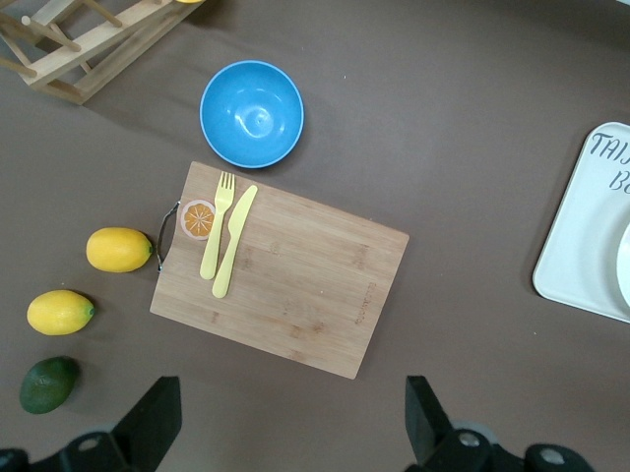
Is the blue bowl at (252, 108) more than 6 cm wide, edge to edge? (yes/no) Yes.
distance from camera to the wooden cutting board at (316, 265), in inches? It's about 21.9 in away.
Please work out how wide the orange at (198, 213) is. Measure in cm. Probably around 4.6 cm.
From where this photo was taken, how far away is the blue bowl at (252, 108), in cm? I'd say 52.5 cm.
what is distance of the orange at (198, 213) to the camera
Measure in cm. Roughly 54.6 cm.
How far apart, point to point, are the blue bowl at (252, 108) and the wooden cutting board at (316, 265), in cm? Straight line: 23.8 cm.
